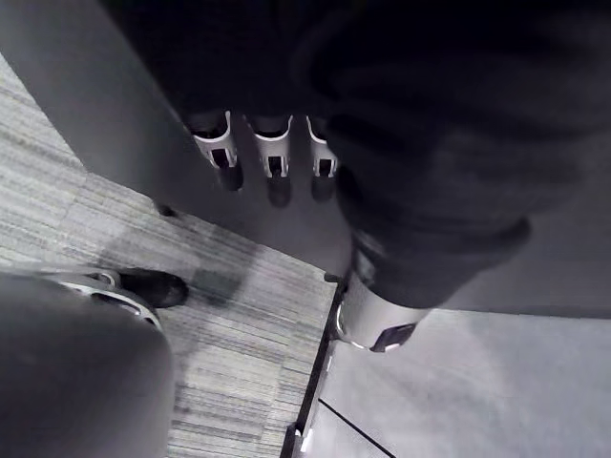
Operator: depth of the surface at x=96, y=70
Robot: 8.3 inches
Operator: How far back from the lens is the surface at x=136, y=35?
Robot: 2.3 inches
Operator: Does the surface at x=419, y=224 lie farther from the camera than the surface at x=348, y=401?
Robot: no
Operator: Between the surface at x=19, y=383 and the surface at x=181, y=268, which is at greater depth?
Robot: the surface at x=181, y=268
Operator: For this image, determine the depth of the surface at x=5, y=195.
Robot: 19.5 inches
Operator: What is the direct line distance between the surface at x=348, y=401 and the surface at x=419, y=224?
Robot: 24.5 inches
